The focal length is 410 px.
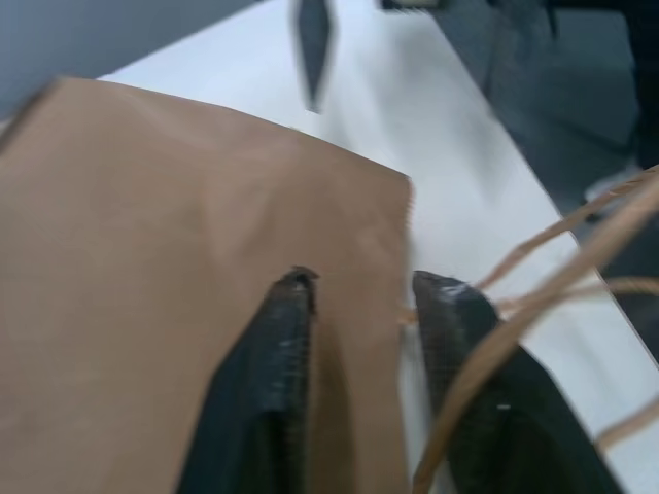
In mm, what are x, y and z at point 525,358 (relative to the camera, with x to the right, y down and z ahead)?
(32, 18, 65)

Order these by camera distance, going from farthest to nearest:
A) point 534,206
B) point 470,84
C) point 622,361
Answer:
point 470,84 → point 534,206 → point 622,361

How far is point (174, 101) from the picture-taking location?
0.497 ft

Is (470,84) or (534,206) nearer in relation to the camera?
(534,206)

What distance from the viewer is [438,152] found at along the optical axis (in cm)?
22.4

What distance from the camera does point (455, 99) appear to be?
9.59 inches

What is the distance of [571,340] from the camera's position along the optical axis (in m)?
0.138

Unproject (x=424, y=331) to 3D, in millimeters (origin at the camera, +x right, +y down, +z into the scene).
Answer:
(20, 18, 86)

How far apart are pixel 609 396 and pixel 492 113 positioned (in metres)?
0.162

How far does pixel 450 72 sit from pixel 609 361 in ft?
0.643

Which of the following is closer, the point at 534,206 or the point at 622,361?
the point at 622,361

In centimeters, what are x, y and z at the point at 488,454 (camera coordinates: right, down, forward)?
(2.5, 3.3, 6.3)

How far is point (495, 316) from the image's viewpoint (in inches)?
2.93

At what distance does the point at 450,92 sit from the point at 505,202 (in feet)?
0.316

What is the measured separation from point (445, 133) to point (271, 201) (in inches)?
5.43

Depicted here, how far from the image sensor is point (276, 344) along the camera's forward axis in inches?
2.68

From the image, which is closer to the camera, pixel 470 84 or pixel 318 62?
pixel 318 62

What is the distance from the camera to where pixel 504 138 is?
8.46 inches

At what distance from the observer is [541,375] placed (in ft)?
0.209

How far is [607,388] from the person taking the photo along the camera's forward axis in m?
0.125

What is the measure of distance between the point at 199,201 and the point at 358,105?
16.7cm

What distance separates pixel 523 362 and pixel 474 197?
0.144 m

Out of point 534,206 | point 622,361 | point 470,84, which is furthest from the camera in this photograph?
point 470,84
